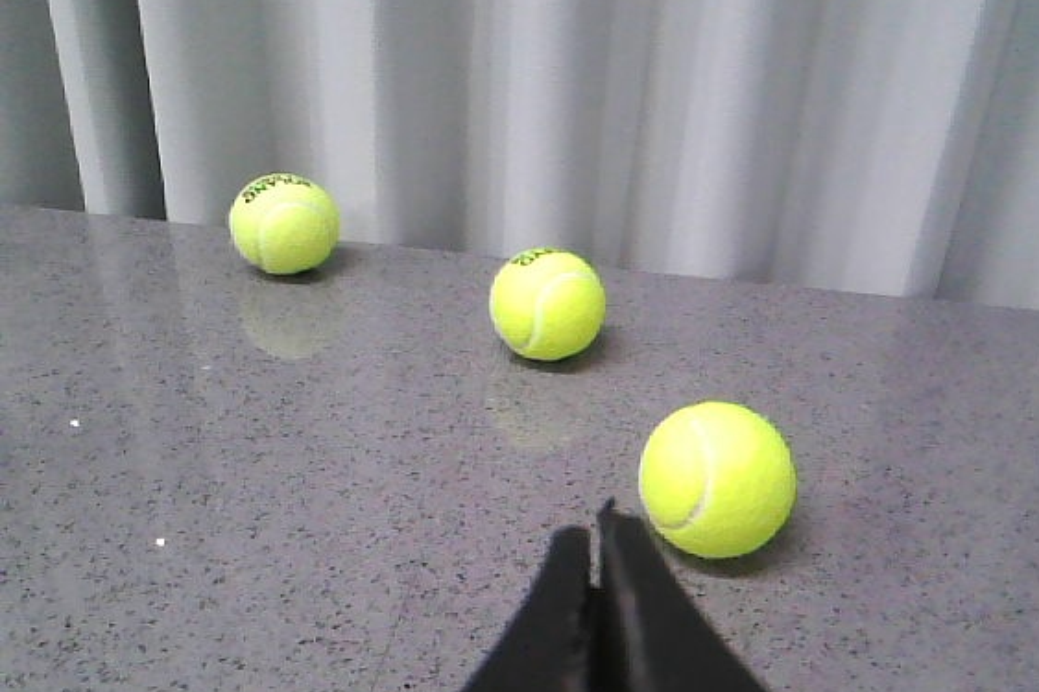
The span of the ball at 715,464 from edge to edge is 0.065 metres.
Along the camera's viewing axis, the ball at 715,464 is 0.370 metres out.
